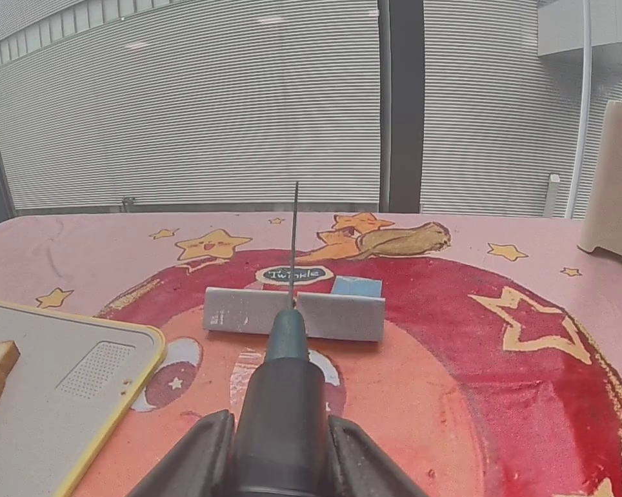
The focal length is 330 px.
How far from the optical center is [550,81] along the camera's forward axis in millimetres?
652

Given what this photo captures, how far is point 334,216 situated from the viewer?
1.463 feet

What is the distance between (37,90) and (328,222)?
1153 millimetres

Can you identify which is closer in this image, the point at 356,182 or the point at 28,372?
the point at 28,372

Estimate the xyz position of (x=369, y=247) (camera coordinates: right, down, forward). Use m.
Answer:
(0.060, 0.000, 0.348)

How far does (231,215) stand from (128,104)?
2.227 feet

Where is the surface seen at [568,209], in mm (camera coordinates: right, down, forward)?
(662, -98, 755)

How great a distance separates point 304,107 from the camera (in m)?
0.80

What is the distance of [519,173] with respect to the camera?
751 mm

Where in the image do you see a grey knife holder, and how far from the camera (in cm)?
[344, 318], 20.7 cm

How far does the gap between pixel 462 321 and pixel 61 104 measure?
122.9 centimetres

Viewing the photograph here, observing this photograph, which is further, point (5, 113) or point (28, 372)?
point (5, 113)

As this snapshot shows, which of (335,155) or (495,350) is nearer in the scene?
(495,350)

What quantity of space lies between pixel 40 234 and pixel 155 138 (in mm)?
544

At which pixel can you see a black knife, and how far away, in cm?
(283, 373), 8.2 cm

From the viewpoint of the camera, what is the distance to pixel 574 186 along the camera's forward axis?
0.73m

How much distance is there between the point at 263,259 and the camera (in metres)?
0.33

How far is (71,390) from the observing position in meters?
0.16

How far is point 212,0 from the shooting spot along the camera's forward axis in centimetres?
71.0
